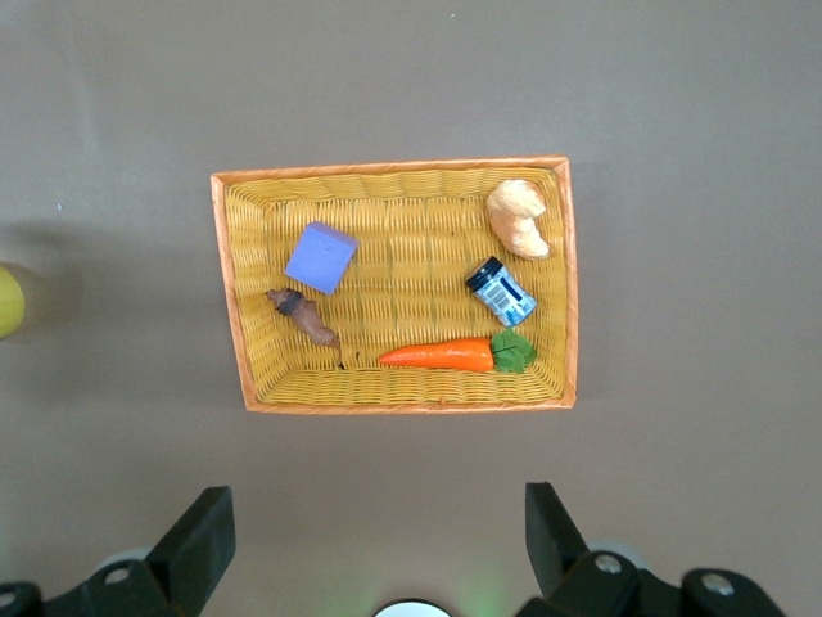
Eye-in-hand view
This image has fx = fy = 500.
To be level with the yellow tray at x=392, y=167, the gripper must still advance 0.39 m.
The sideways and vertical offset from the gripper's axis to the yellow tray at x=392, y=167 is 0.01 m to the left and 0.17 m up.
